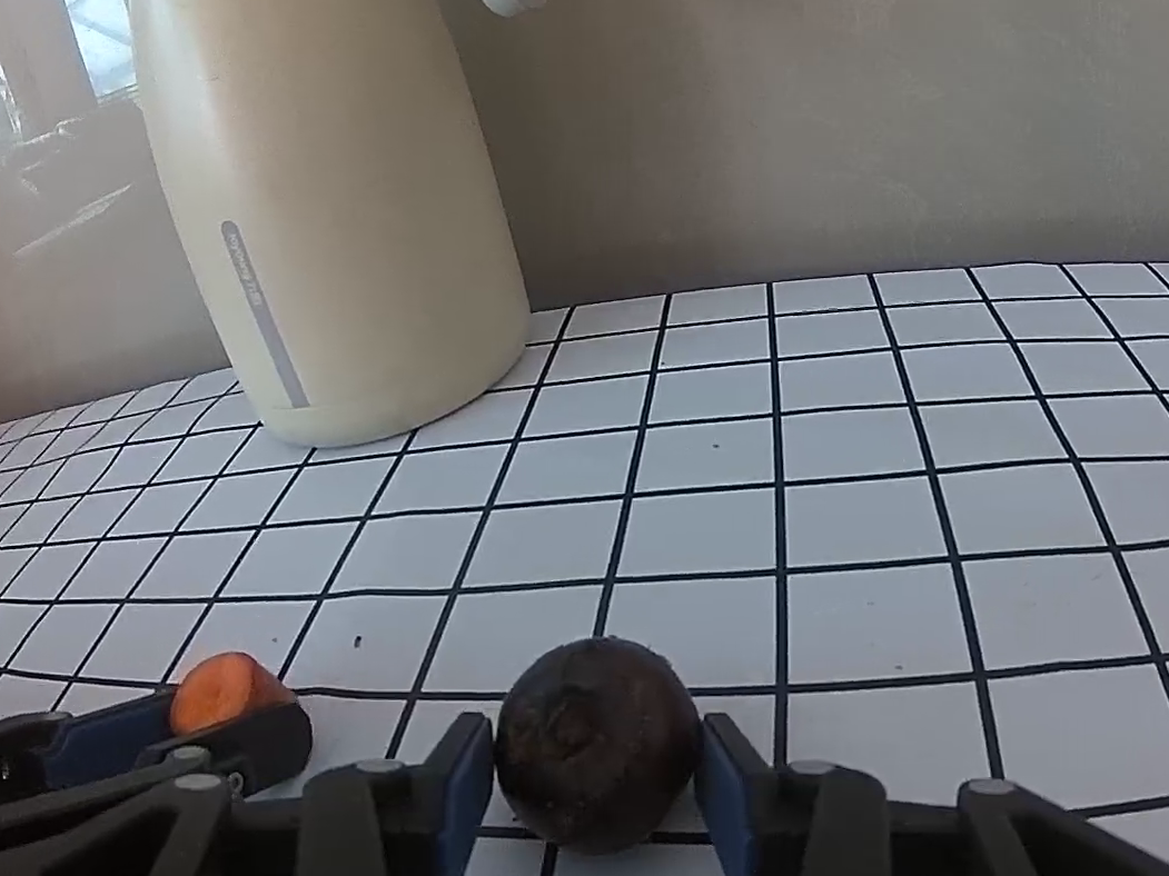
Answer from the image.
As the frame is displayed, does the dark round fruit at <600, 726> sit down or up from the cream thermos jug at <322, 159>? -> down
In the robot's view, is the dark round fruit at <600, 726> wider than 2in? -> no
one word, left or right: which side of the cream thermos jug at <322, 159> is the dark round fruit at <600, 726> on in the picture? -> right
